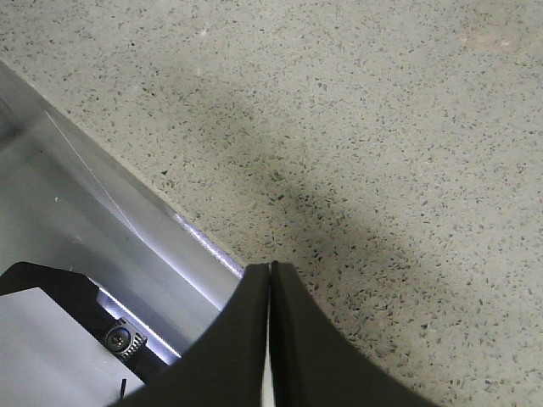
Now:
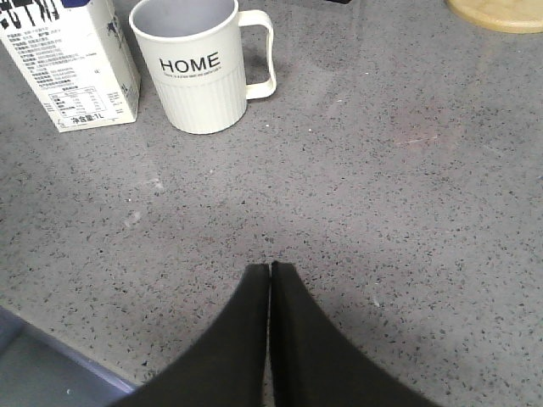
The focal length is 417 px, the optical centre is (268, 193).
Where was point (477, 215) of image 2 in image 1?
out of view
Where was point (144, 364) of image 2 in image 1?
[164, 172]
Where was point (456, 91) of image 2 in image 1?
out of view
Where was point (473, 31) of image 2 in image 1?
out of view
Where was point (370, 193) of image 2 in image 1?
[447, 67]
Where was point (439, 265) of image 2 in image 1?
[498, 162]
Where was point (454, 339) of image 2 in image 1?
[489, 236]
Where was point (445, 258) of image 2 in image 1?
[506, 156]
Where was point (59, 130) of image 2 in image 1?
out of view
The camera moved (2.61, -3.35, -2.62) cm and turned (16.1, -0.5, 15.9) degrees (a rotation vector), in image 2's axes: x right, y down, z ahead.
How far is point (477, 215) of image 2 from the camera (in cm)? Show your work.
In image 1: out of view, so can't triangulate
Estimated depth: about 30.2 cm
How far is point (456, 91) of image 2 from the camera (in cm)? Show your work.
In image 1: out of view, so can't triangulate
Estimated depth: about 38.5 cm
